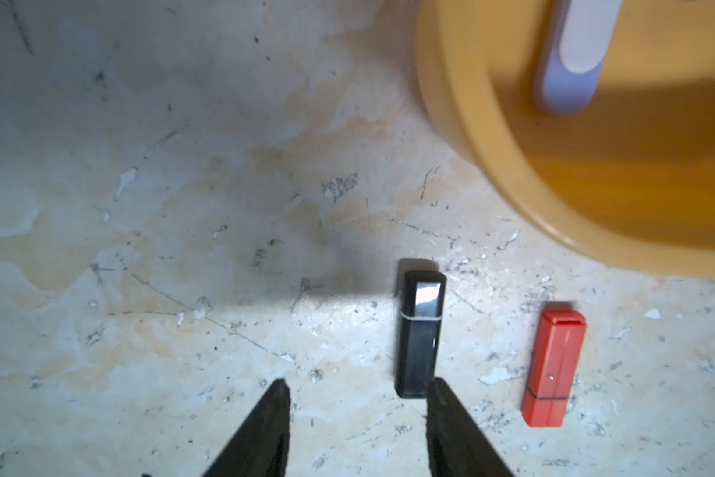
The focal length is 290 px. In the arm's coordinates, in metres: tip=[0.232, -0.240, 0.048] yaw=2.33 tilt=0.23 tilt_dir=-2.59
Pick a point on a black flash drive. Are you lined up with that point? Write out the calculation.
Black flash drive: at (417, 339)
Spot straight below the gripper: (364, 323)
Offset right in the image ≈ 0.023 m
Offset up in the image ≈ -0.002 m
Image right, in the arm's axes = (cos(yaw), sin(yaw)) = (cos(2.33), sin(2.33)) = (-0.688, 0.725)
Image up, in the arm's axes = (-sin(yaw), cos(yaw)) = (-0.725, -0.688)
Move = offset right × image right + offset up × image up = 0.023 × (-0.688, 0.725) + (-0.002) × (-0.725, -0.688) = (-0.014, 0.018) m
Goal = tip + move = (0.232, -0.240) + (-0.014, 0.018) = (0.218, -0.222) m
Distance to move = √((-0.014)² + 0.018²) = 0.023 m
Lined up (within 0.02 m)? 0.023 ≥ 0.02, so no
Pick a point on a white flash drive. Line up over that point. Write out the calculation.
White flash drive: at (580, 38)
Spot straight below the gripper: (364, 323)
Offset right in the image ≈ 0.072 m
Offset up in the image ≈ 0.104 m
Image right, in the arm's axes = (cos(yaw), sin(yaw)) = (cos(2.33), sin(2.33)) = (-0.688, 0.725)
Image up, in the arm's axes = (-sin(yaw), cos(yaw)) = (-0.725, -0.688)
Move = offset right × image right + offset up × image up = 0.072 × (-0.688, 0.725) + 0.104 × (-0.725, -0.688) = (-0.125, -0.019) m
Goal = tip + move = (0.232, -0.240) + (-0.125, -0.019) = (0.107, -0.259) m
Distance to move = √((-0.125)² + (-0.019)²) = 0.126 m
Already lined up (within 0.02 m)? 0.126 ≥ 0.02, so no
